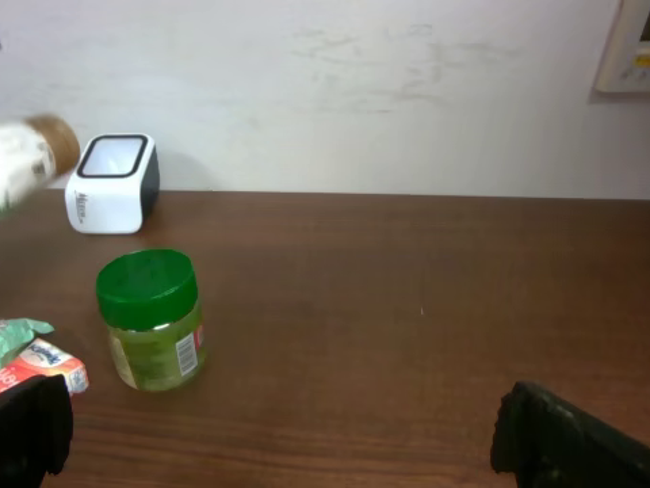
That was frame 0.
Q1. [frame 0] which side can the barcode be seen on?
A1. left

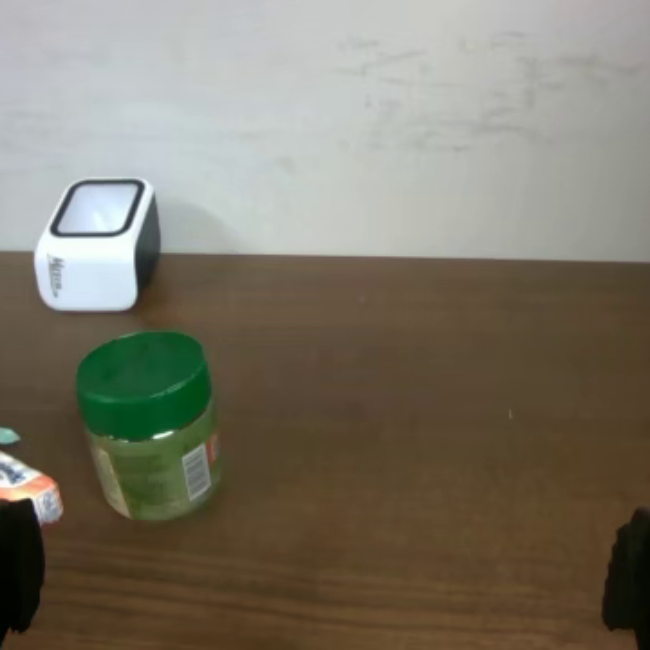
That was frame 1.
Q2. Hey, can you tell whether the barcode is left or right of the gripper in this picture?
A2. left

